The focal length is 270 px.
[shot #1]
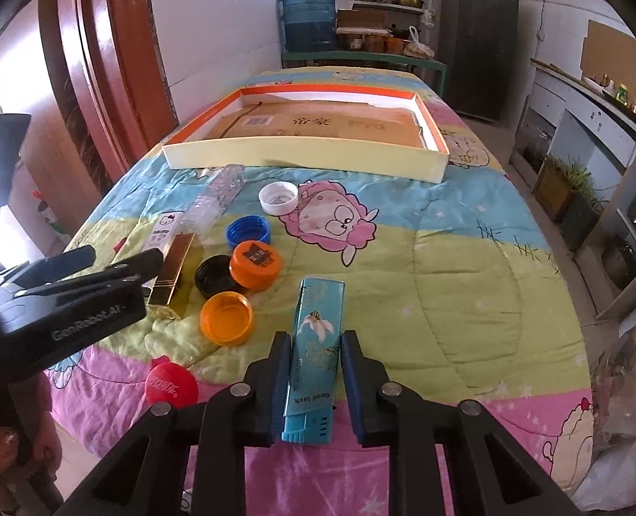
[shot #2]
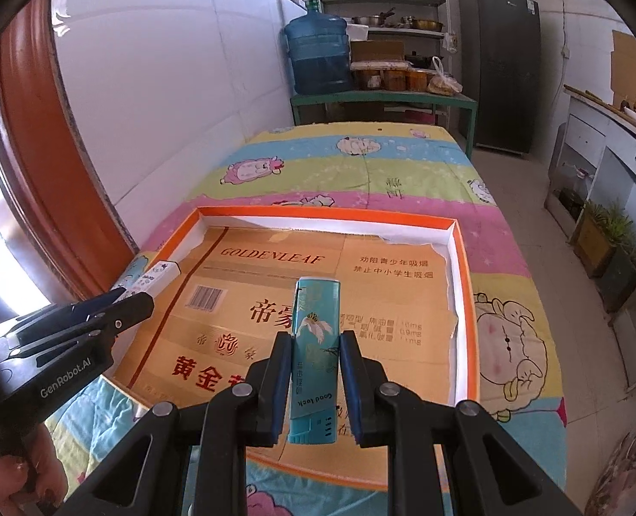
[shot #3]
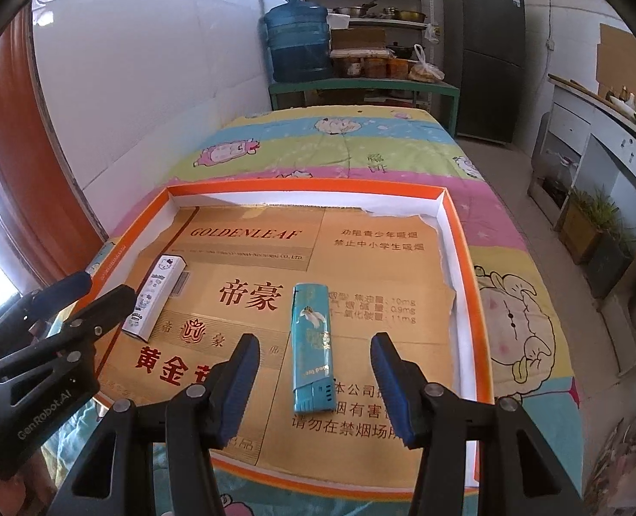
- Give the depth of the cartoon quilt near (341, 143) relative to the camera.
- The depth is 380 millimeters.
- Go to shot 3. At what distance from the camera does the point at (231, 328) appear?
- The point at (231, 328) sits about 165 millimeters away.
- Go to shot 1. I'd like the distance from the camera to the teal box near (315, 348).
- 111 millimeters.
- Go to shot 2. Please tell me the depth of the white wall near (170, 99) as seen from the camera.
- It's roughly 350 millimeters from the lens.
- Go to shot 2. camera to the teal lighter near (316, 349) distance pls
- Looks like 112 millimeters.
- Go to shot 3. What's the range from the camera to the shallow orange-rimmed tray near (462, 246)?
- 165 millimeters, roughly.
